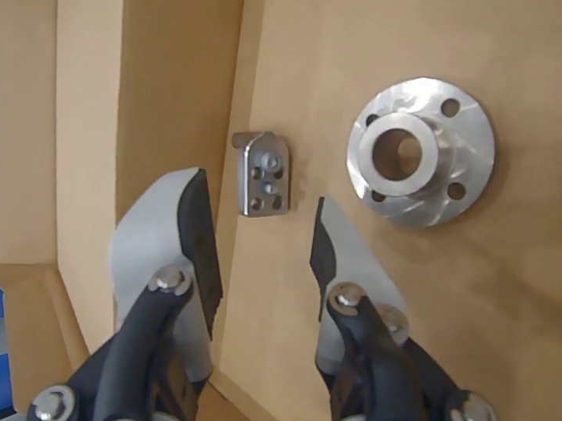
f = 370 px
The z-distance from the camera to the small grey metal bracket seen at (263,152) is 18.1 centimetres.
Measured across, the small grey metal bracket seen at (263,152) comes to 2.5 centimetres.
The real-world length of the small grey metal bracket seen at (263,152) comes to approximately 4.1 centimetres.
